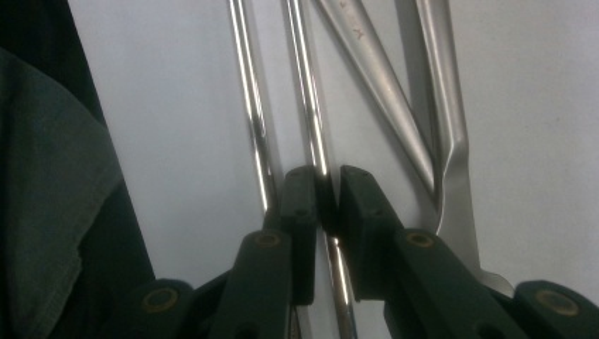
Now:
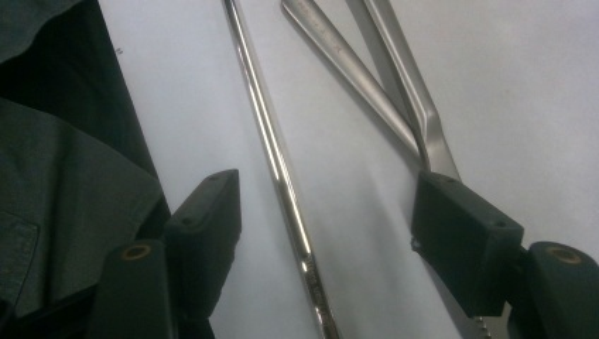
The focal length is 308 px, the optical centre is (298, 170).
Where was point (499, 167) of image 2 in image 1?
[520, 210]
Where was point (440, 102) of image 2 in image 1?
[473, 122]
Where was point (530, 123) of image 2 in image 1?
[572, 164]
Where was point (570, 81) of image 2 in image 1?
out of view
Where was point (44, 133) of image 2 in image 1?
out of view
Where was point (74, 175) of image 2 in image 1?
[26, 122]
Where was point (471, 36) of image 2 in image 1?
[536, 38]
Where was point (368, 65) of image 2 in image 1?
[395, 59]
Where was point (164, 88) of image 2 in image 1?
[126, 50]
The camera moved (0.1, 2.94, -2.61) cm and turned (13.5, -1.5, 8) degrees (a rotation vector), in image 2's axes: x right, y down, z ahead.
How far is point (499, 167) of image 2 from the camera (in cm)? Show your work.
Same point in image 1: (520, 210)
Lens distortion: small
Corrected for the turn = (520, 210) rotated by (-13.5, 1.5, -8) degrees = (553, 254)
Disparity in y = 254 - 167 = 87 px
Pixels from centre = 254 - 170 = 84 px
Depth = (focal length × move down - pixels from centre × move ahead) / disparity = (308 × 2.94 - 84 × (-2.61)) / 87 = (905.52 - (-219.24)) / 87 = 1124.76 / 87 = 12.9 cm
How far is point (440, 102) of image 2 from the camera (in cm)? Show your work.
Same point in image 1: (473, 122)
Lens distortion: small
Corrected for the turn = (473, 122) rotated by (-13.5, 1.5, -8) degrees = (477, 170)
Disparity in y = 170 - 102 = 68 px
Pixels from centre = 170 - 170 = 0 px
Depth = (focal length × move down - pixels from centre × move ahead) / disparity = (308 × 2.94 - 0 × (-2.61)) / 68 = (905.52 - 0) / 68 = 905.52 / 68 = 13.3 cm
